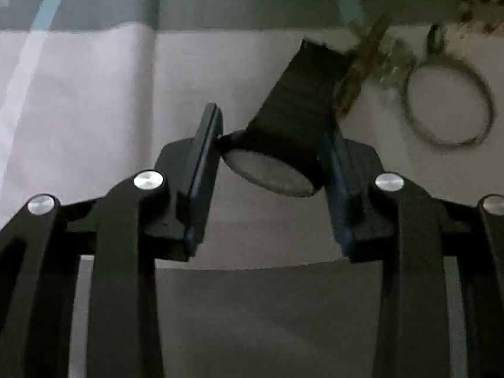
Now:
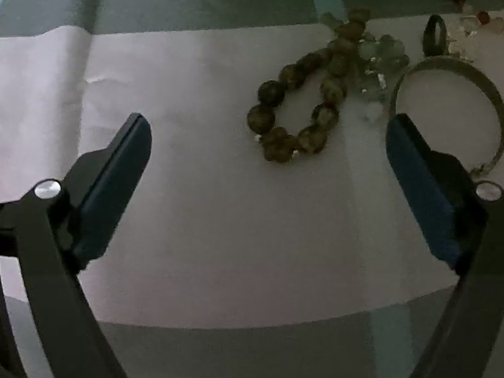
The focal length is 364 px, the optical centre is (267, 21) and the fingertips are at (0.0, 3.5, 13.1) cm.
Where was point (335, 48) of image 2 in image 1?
[360, 47]
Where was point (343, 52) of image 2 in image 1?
[366, 50]
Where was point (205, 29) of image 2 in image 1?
[255, 30]
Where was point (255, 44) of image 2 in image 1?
[296, 43]
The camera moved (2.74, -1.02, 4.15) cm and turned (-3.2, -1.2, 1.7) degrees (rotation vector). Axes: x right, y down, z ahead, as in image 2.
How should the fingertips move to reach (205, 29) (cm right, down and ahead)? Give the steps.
Match in image 1: (255, 30)
Lens distortion: small
Corrected for the turn = (255, 30) rotated by (3.2, 1.2, -1.7) degrees = (263, 10)
Disparity in x = 263 - 205 = 58 px
Pixels from centre = 263 - 267 = -4 px
Depth = (focal length · move right - pixels from centre · move ahead) / disparity = (364 · 2.74 - (-4) · 4.15) / 58 = (997.36 - (-16.6)) / 58 = 1013.96 / 58 = 17.5 cm
Right of the camera = (x - centre x) · depth / focal length = (205 - 267) · 17.5 / 364 = -3.0 cm
Down from the camera = (y - centre y) · depth / focal length = (29 - 21) · 17.5 / 364 = 0.4 cm
Offset = (right, down, depth) - fingertips = (-3.0, 0.4, 17.5) - (0.0, 3.5, 13.1) = (-3.0, -3.1, 4.4) cm
Between the fingers? no
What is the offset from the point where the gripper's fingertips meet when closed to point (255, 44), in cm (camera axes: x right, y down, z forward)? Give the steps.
Match in image 1: (296, 43)
Lens distortion: small
Corrected for the turn = (296, 43) rotated by (3.2, 1.2, -1.7) degrees = (304, 22)
Disparity in x = 304 - 255 = 49 px
Pixels from centre = 304 - 267 = 37 px
Depth = (focal length · move right - pixels from centre · move ahead) / disparity = (364 · 2.74 - 37 · 4.15) / 49 = (997.36 - 153.55) / 49 = 843.81 / 49 = 17.2 cm
Right of the camera = (x - centre x) · depth / focal length = (255 - 267) · 17.2 / 364 = -0.6 cm
Down from the camera = (y - centre y) · depth / focal length = (44 - 21) · 17.2 / 364 = 1.1 cm
Offset = (right, down, depth) - fingertips = (-0.6, 1.1, 17.2) - (0.0, 3.5, 13.1) = (-0.6, -2.4, 4.1) cm
Between the fingers? no
